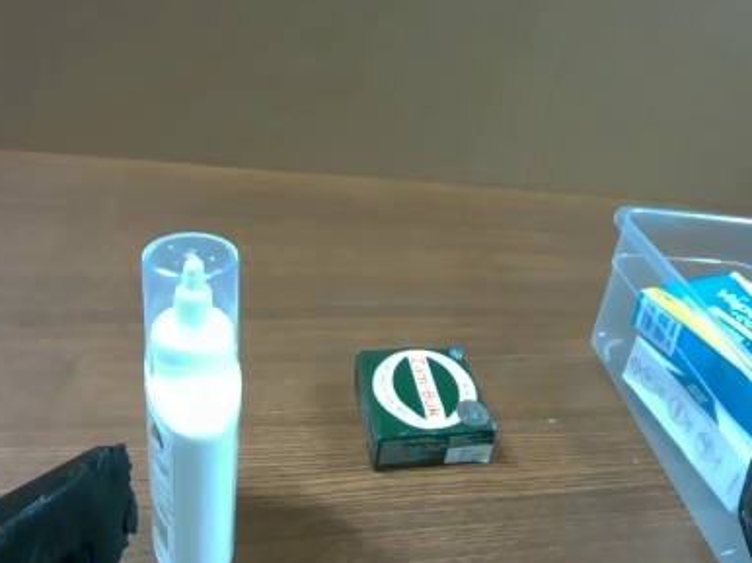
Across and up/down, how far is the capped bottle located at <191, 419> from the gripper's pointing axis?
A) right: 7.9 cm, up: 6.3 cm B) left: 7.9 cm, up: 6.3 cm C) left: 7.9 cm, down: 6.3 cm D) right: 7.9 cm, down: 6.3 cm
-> C)
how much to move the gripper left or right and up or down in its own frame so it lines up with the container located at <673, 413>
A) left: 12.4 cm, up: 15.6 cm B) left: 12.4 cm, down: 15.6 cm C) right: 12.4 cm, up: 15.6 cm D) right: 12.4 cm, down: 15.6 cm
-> D)
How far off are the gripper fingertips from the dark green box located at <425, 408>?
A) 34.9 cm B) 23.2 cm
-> B)
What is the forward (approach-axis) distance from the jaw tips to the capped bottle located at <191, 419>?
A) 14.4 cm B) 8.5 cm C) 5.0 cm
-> B)
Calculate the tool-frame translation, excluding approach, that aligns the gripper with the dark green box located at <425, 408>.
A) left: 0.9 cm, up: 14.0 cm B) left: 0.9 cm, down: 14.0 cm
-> B)
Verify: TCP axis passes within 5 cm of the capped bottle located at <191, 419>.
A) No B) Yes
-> A)
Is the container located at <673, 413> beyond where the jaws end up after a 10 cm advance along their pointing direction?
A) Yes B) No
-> A)
